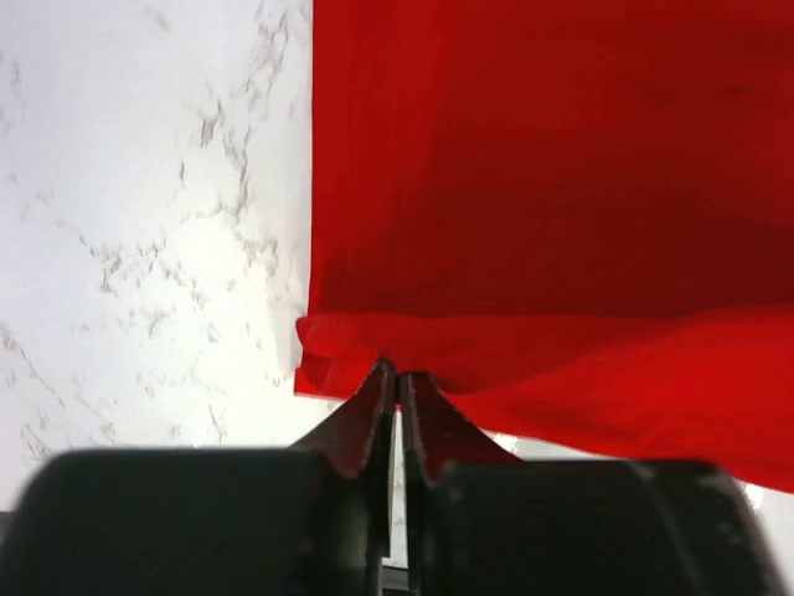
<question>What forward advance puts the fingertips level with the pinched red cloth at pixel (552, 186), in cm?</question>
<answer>Something like 7.4 cm.</answer>
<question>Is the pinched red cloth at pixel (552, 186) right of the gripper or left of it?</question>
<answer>Looks like right.</answer>
